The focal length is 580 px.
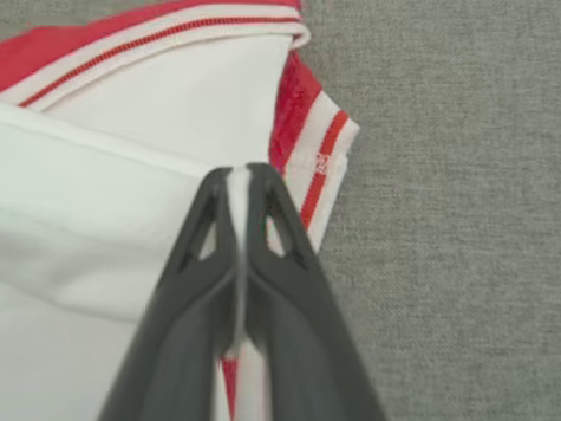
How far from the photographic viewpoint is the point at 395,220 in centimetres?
16.7

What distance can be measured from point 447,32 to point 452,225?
2.53 inches

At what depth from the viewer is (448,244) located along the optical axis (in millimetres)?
166

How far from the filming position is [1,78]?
159mm

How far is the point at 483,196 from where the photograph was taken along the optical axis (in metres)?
0.171

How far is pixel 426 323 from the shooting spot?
160 millimetres

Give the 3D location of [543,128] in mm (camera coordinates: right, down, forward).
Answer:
(78, -25, 179)

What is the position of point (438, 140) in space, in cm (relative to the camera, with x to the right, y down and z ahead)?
(4.6, -2.1, 17.5)

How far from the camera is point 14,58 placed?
16.3 centimetres

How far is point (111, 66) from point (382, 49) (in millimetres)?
85

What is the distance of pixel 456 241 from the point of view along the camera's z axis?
167 mm

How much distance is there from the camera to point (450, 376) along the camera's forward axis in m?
0.157

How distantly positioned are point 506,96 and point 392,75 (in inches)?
1.35

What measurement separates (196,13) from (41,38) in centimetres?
4.9

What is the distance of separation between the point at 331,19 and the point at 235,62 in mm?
47

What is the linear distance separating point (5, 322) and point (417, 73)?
0.137 metres

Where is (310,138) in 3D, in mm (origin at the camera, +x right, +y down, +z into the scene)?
(8, -20, 165)

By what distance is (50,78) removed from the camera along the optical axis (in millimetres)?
156
